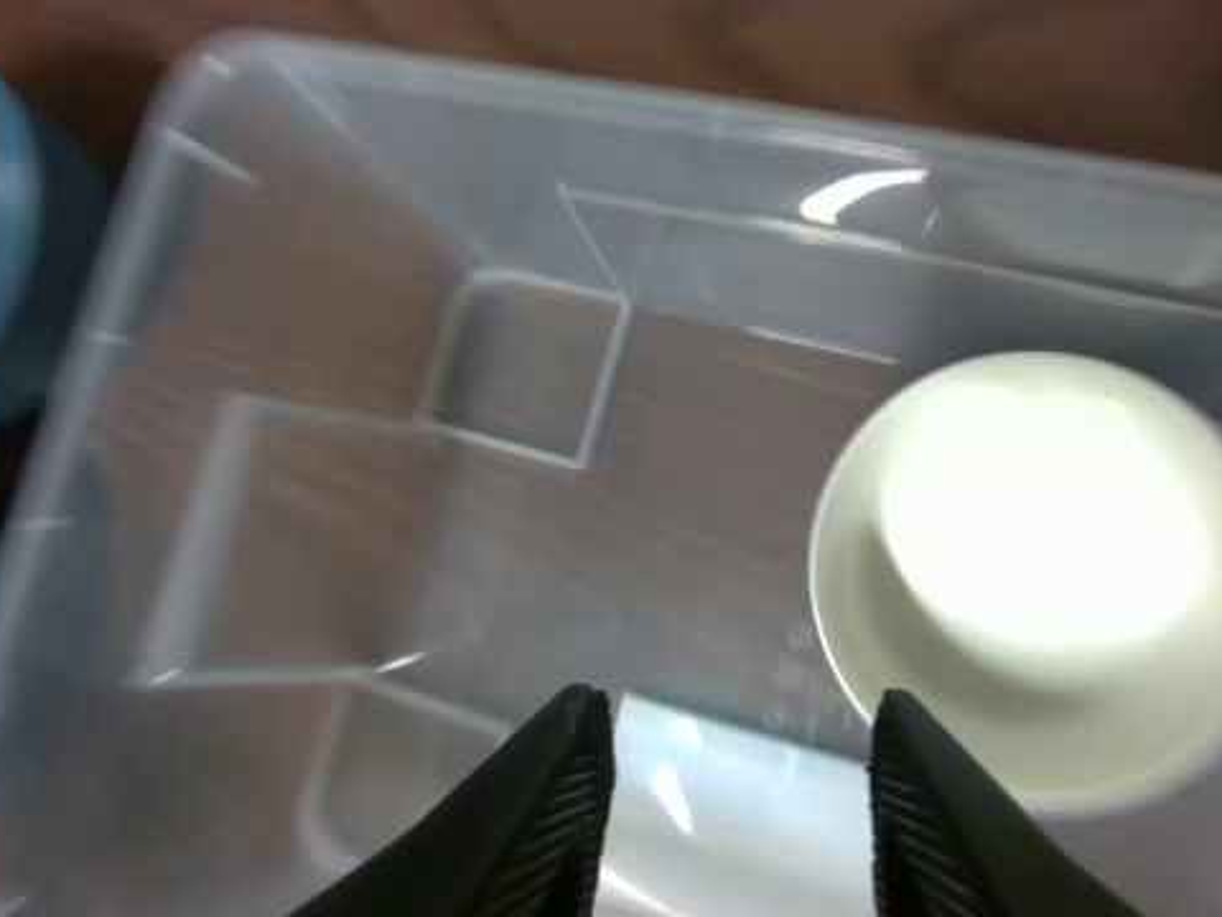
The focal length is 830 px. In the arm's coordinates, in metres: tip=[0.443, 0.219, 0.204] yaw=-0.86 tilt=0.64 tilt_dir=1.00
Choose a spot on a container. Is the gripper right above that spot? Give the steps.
Container: at (515, 314)
Where the gripper would land: (854, 657)
Error right in the picture ~ -0.133 m
Error up in the picture ~ 0.135 m
Picture right, in the arm's axes = (cos(yaw), sin(yaw)) = (cos(-0.86), sin(-0.86)) = (0.652, -0.758)
Picture up, in the arm's axes = (-sin(yaw), cos(yaw)) = (0.758, 0.652)
Move = error right * picture right + error up * picture up = -0.133 * (0.652, -0.758) + 0.135 * (0.758, 0.652) = (0.016, 0.189) m
New position = tip + move = (0.443, 0.219) + (0.016, 0.189) = (0.459, 0.408) m
Length of the move = sqrt(0.016**2 + 0.189**2) = 0.190 m
Lined up (within 0.02 m)? 0.190 >= 0.02, so no
